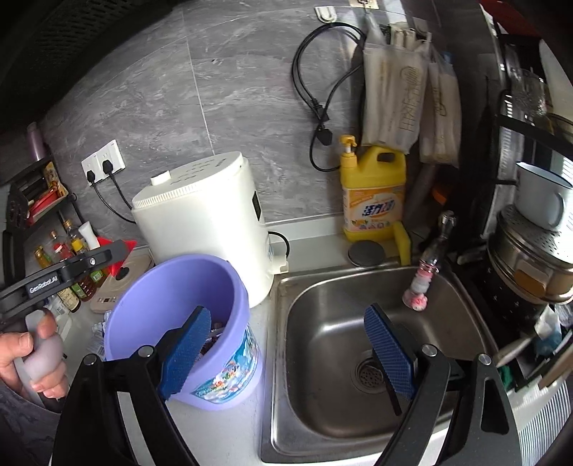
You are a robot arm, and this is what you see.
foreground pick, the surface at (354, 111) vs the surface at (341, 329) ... the surface at (354, 111)
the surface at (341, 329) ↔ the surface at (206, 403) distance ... 364 mm
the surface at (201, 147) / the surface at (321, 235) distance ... 360 mm
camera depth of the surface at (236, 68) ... 334 mm
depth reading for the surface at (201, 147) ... 436 mm
